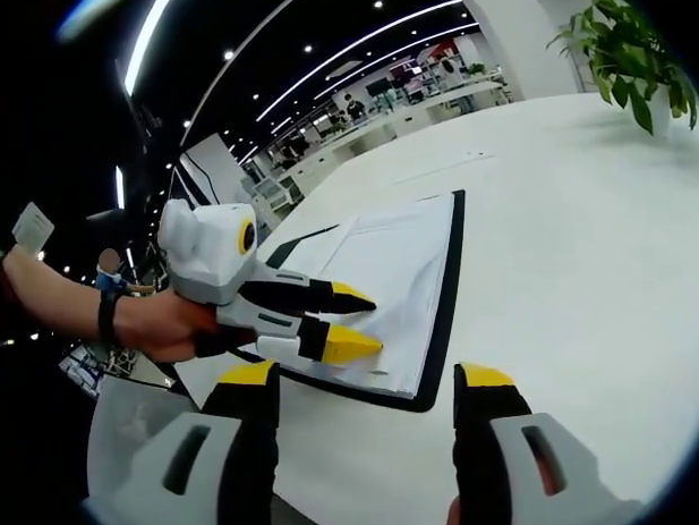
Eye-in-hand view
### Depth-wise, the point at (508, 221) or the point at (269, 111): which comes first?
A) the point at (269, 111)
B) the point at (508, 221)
B

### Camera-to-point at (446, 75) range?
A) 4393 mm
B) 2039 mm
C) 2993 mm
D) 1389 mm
C

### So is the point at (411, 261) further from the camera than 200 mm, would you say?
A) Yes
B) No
A

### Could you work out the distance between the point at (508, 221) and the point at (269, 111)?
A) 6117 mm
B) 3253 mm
A

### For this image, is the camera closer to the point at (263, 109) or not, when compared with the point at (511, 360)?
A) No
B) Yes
A

